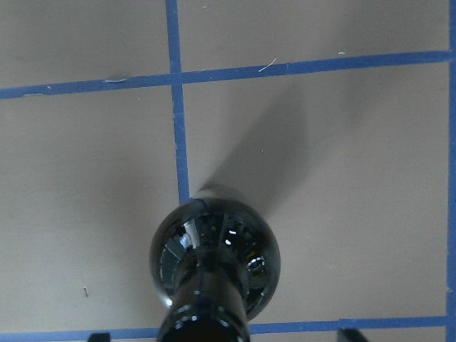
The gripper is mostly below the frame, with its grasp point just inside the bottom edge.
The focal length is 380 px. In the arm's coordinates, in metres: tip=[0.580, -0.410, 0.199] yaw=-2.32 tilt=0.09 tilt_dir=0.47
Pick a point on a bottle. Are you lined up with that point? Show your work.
Bottle: at (211, 266)
Spot straight below the gripper: (222, 340)
Offset right in the image ≈ -0.005 m
Offset up in the image ≈ 0.028 m
Image right, in the arm's axes = (cos(yaw), sin(yaw)) = (cos(-2.32), sin(-2.32)) = (-0.681, -0.732)
Image up, in the arm's axes = (-sin(yaw), cos(yaw)) = (0.732, -0.681)
Move = offset right × image right + offset up × image up = -0.005 × (-0.681, -0.732) + 0.028 × (0.732, -0.681) = (0.024, -0.015) m
New position = tip + move = (0.580, -0.410) + (0.024, -0.015) = (0.604, -0.425) m
Length of the move = √(0.024² + (-0.015)²) = 0.028 m
Lined up (within 0.02 m)? 0.028 ≥ 0.02, so no
